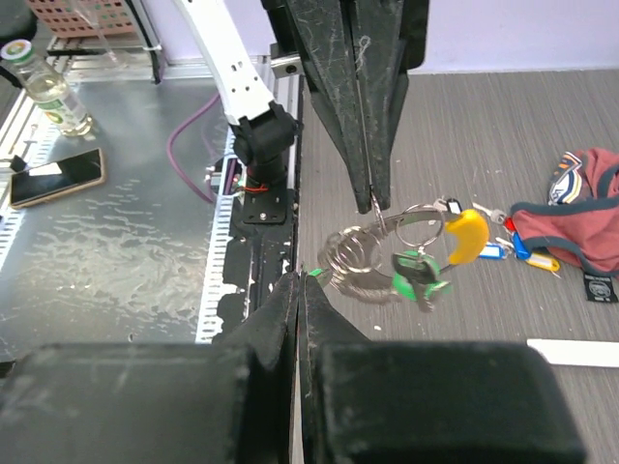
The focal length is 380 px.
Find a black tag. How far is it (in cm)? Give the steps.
Pixel: (598, 287)
Edges: (601, 276), (601, 302)
Size in the image = 302 - 276 = 26 px
Actual size ≈ 3.7 cm
Depth = focal length × actual size / size in the image = 380 × 3.7 / 26 = 54.1 cm
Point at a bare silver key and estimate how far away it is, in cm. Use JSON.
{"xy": [497, 217], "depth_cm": 59.1}
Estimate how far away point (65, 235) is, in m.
0.622
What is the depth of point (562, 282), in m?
0.537
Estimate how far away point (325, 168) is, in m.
0.658
